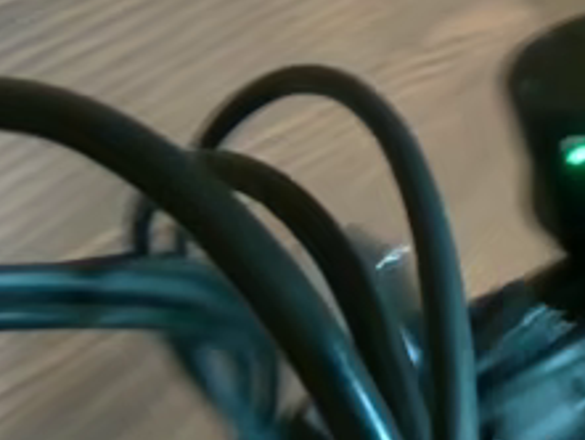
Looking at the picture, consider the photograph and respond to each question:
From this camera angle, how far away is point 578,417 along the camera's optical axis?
0.826 ft

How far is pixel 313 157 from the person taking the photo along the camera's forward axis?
597 mm

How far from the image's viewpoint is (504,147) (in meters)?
0.794

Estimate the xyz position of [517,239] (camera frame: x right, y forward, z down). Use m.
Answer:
(0.209, 0.777, 0.018)

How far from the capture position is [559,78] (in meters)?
0.223

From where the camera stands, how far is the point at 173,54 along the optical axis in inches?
20.69

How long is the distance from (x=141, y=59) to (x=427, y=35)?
30.7 centimetres

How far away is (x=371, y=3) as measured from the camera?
0.683 m

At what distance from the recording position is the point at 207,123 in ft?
1.744

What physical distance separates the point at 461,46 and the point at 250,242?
0.727 meters

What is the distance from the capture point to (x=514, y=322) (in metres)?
0.254

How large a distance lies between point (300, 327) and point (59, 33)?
1.396ft

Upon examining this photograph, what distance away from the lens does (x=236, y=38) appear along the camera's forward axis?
566mm

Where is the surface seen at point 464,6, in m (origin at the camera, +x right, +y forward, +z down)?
(0.161, 0.790, -0.199)

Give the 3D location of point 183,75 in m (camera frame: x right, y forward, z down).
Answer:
(-0.060, 0.527, -0.084)

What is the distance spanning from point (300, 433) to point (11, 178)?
0.809 feet
